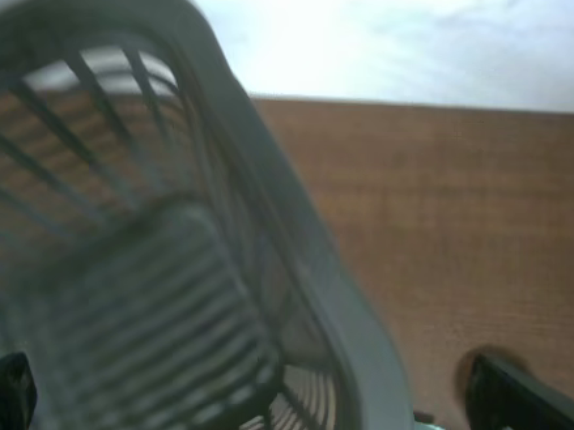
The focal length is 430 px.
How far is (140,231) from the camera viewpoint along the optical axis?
1.443ft

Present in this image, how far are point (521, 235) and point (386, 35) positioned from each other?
9.89 inches

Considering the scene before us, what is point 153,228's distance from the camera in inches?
17.37

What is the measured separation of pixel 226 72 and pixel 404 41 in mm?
260

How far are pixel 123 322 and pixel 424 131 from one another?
0.391 meters

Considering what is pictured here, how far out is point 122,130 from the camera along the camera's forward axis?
1.013 feet

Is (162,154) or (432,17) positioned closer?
(162,154)

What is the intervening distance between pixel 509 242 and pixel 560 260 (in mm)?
52

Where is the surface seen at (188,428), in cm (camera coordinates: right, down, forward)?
(-9.3, 20.1, 39.0)

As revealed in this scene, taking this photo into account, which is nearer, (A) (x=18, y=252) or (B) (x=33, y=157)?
(B) (x=33, y=157)

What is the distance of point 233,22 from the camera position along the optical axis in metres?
0.402

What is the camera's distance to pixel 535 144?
497mm

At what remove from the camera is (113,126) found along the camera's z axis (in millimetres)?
304

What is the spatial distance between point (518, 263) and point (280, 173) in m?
0.367

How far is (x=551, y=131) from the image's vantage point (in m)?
0.502

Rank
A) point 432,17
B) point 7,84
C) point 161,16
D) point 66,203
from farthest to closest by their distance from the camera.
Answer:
point 66,203 > point 432,17 > point 7,84 > point 161,16

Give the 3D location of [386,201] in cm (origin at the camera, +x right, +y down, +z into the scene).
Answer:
(10.8, -1.4, 47.7)

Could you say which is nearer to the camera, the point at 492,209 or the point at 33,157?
the point at 33,157

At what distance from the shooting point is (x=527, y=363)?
0.429 m

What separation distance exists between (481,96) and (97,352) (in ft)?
1.615

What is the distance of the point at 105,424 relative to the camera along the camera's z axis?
1.282 ft

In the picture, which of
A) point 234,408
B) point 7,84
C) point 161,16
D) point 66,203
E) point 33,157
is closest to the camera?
point 234,408

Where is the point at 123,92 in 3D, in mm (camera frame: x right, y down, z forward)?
(-105, -79, 265)
